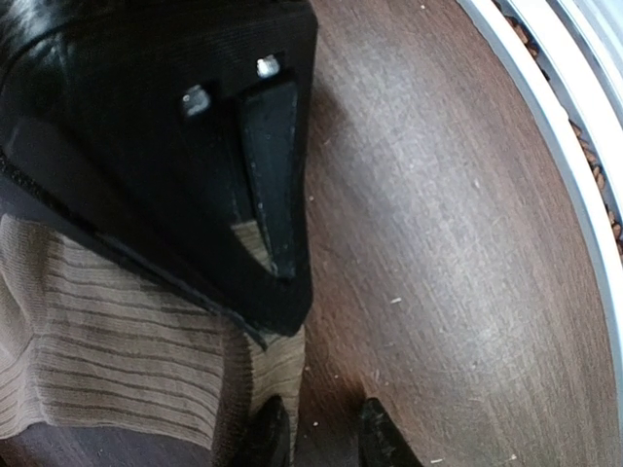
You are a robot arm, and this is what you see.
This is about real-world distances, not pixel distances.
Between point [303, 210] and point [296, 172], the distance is 1 centimetre.
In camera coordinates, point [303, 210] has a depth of 8 centimetres.
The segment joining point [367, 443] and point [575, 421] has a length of 10 centimetres.
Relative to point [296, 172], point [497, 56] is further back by 2 centimetres.
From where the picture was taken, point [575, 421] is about 9 centimetres away.
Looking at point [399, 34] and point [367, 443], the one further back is point [399, 34].
